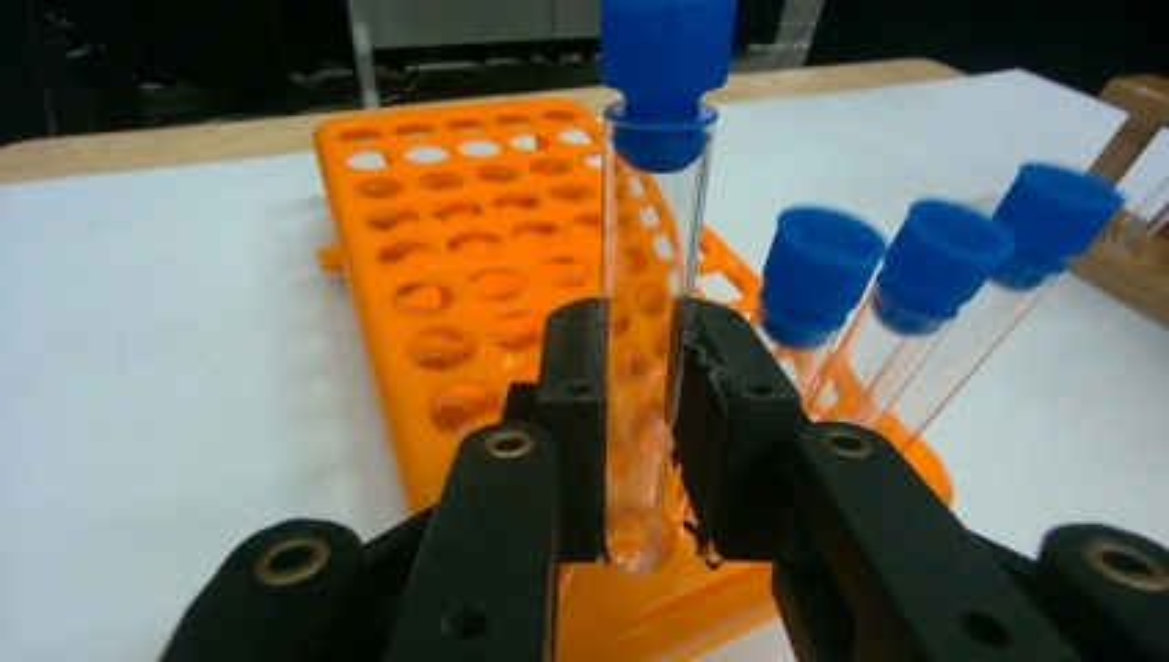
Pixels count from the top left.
**Question:** width of the blue cap at (825, 255)? Reply in plain English.
**Answer:** The blue cap at (825, 255) is roughly 1.4 cm across.

